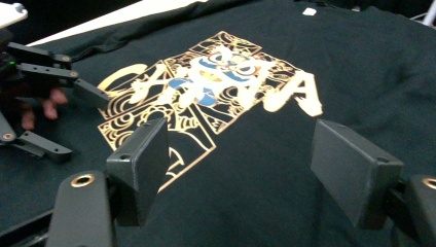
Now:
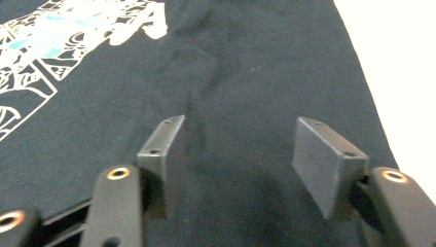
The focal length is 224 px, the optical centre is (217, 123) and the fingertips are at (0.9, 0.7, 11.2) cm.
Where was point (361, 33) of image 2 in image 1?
out of view
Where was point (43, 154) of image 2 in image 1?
[209, 215]
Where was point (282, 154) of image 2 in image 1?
out of view
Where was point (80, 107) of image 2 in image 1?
[241, 173]
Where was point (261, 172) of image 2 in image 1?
out of view
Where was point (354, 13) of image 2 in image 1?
out of view
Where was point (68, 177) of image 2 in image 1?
out of view
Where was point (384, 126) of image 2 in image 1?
out of view
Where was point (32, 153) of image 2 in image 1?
[198, 210]
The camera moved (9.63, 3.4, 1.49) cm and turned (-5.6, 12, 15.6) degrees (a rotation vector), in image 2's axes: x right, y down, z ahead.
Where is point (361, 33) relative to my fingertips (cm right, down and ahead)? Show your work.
Same point in image 1: out of view, so can't triangulate
Depth: about 18.2 cm
Right of the camera = (x - centre x) * depth / focal length = (361 - 217) * 18.2 / 224 = 11.7 cm
Down from the camera = (y - centre y) * depth / focal length = (33 - 123) * 18.2 / 224 = -7.3 cm
Offset = (right, down, depth) - fingertips = (11.7, -7.3, 18.2) - (0.9, 0.7, 11.2) = (10.8, -8.0, 7.0) cm
Would closing now pinch that exact spot? no
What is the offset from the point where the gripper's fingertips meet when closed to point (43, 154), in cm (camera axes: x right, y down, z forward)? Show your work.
Same point in image 1: (209, 215)
Lens distortion: small
With the camera's turn undone = (209, 215) rotated by (5.6, -12, -15.6) degrees = (185, 197)
Disparity in x = 185 - 43 = 142 px
Pixels from centre = 185 - 217 = -32 px
Depth = (focal length * move right - pixels from centre * move ahead) / disparity = (224 * 9.63 - (-32) * 1.49) / 142 = (2157.12 - (-47.68)) / 142 = 2204.8 / 142 = 15.5 cm
Right of the camera = (x - centre x) * depth / focal length = (43 - 217) * 15.5 / 224 = -12.0 cm
Down from the camera = (y - centre y) * depth / focal length = (154 - 123) * 15.5 / 224 = 2.1 cm
Offset = (right, down, depth) - fingertips = (-12.0, 2.1, 15.5) - (0.9, 0.7, 11.2) = (-12.9, 1.4, 4.3) cm
Would closing now pinch that exact spot? no
